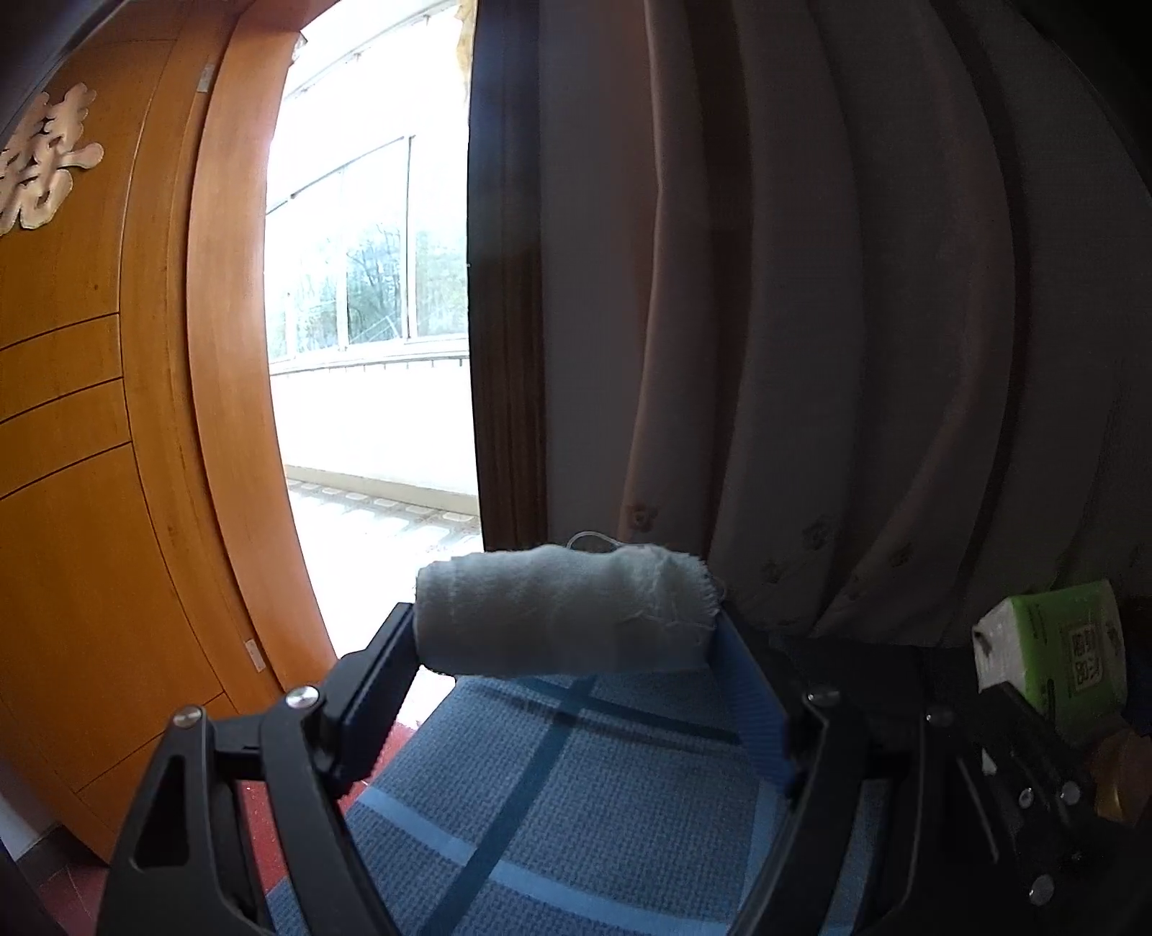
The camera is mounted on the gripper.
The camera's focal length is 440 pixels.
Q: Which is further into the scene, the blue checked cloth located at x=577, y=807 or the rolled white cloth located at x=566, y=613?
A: the blue checked cloth
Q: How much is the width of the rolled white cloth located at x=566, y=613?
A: 1.3 inches
